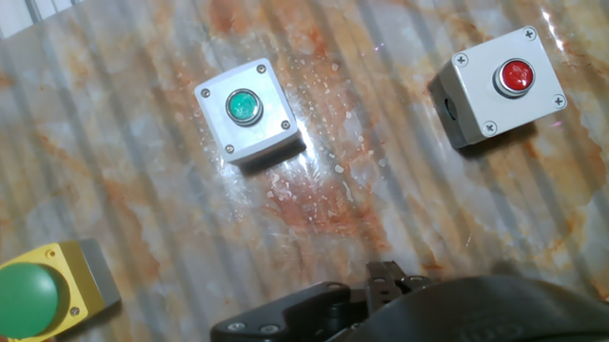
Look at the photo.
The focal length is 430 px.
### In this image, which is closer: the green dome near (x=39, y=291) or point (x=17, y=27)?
green dome near (x=39, y=291)

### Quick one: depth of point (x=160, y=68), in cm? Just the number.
44.6

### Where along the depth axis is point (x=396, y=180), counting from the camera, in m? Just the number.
0.432

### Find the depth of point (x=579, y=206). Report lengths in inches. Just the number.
16.8

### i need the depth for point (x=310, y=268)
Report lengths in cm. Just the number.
42.7

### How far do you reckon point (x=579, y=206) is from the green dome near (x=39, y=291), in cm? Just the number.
49.1

